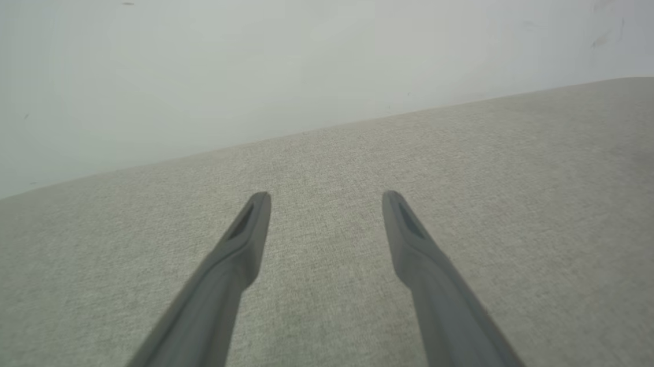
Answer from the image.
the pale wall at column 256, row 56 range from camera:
0.436 m
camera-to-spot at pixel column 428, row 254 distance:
0.075 m
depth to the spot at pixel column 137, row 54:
0.405 m
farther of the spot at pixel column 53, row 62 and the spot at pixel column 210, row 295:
the spot at pixel column 53, row 62
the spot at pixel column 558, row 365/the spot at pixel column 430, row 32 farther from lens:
the spot at pixel column 430, row 32
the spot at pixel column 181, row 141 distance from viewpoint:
0.484 m
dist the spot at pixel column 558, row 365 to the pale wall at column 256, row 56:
0.474 m
